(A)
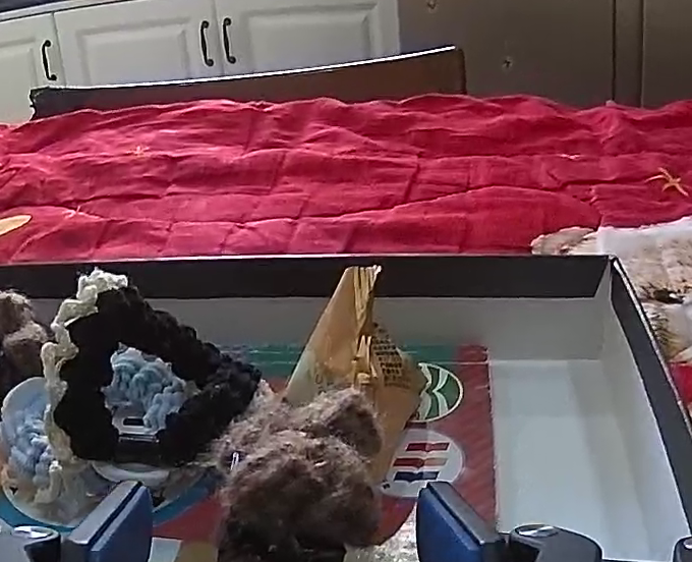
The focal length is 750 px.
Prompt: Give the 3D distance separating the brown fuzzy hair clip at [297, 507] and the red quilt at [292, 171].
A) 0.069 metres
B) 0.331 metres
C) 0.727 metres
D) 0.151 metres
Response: B

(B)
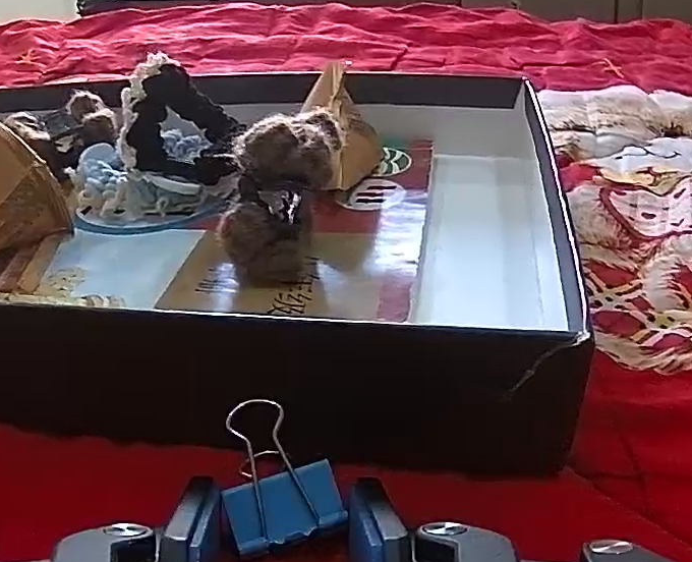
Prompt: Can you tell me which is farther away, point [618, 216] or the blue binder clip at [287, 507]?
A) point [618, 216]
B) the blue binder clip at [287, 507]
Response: A

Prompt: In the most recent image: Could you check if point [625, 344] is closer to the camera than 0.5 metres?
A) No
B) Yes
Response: B

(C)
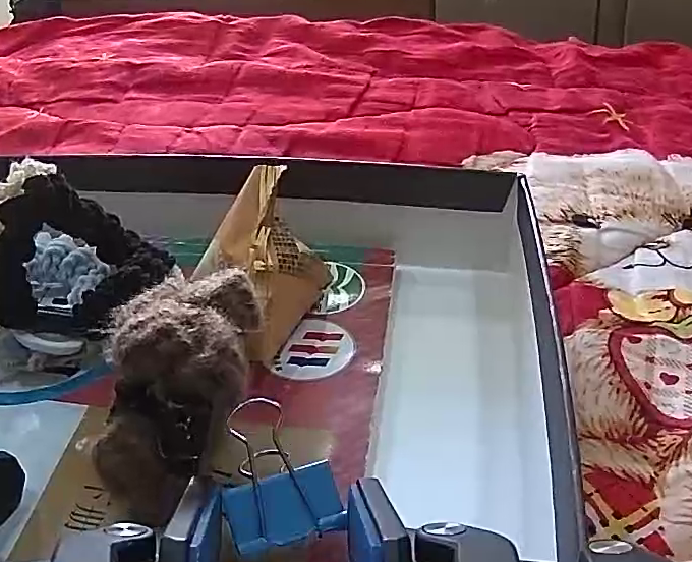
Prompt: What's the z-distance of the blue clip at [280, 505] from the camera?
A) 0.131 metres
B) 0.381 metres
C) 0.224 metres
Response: A

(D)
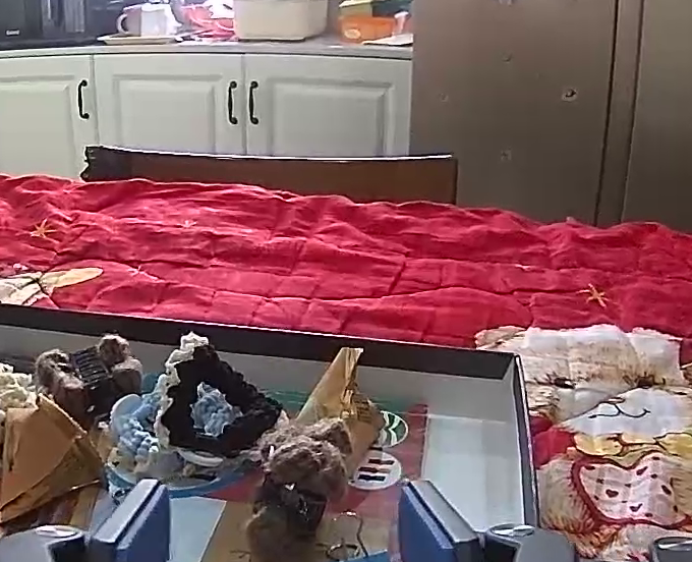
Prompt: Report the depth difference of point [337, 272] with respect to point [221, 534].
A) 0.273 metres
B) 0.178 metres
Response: A

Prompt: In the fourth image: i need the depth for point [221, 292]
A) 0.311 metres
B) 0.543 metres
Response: B

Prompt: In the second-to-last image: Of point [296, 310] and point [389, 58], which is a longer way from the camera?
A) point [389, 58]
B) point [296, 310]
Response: A

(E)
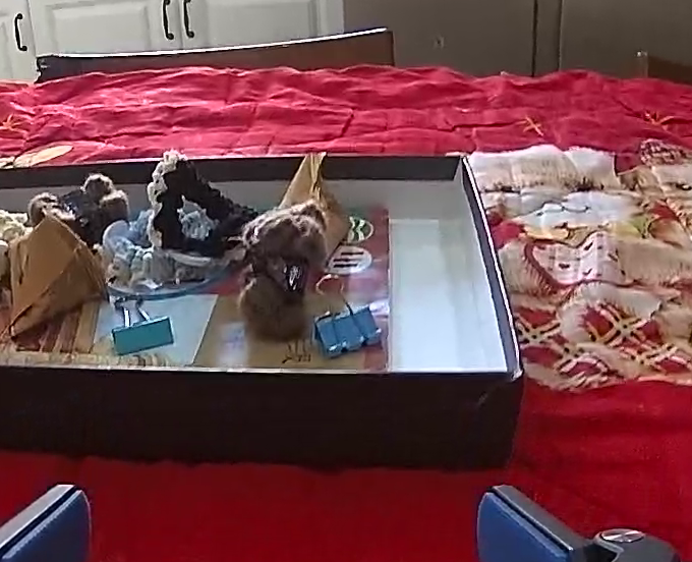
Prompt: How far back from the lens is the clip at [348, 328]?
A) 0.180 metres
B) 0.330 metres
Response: B

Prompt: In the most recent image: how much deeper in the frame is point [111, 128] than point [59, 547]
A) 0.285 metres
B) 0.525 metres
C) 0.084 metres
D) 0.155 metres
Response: B

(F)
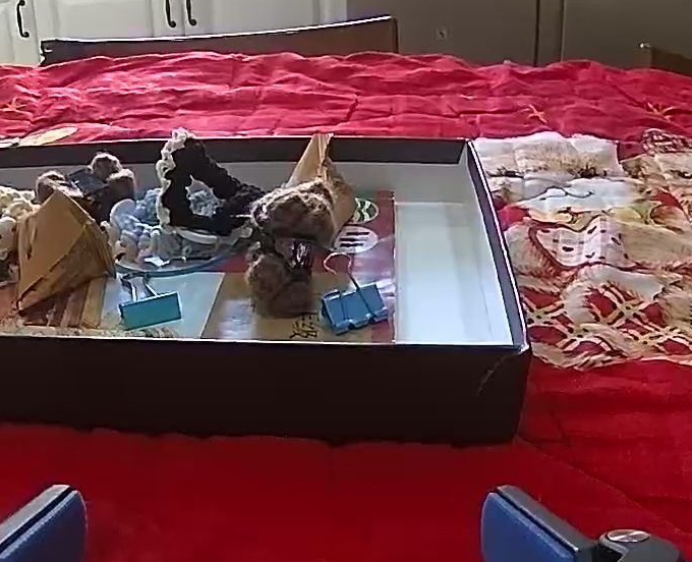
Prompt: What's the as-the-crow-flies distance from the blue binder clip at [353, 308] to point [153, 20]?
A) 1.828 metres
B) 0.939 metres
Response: A

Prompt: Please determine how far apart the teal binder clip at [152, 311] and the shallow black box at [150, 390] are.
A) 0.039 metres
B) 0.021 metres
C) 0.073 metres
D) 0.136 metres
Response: C

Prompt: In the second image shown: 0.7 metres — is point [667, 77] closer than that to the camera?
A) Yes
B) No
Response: A

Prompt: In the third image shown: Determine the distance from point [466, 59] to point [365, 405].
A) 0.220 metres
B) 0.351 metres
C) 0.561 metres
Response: B

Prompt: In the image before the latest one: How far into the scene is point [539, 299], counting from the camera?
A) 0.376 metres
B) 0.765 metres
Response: A

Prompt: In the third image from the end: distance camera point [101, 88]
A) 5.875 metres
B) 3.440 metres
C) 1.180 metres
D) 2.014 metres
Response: D

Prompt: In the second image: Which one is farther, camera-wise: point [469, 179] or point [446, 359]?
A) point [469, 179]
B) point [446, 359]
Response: A

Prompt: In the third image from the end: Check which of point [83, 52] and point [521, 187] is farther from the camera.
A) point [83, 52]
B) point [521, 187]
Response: A

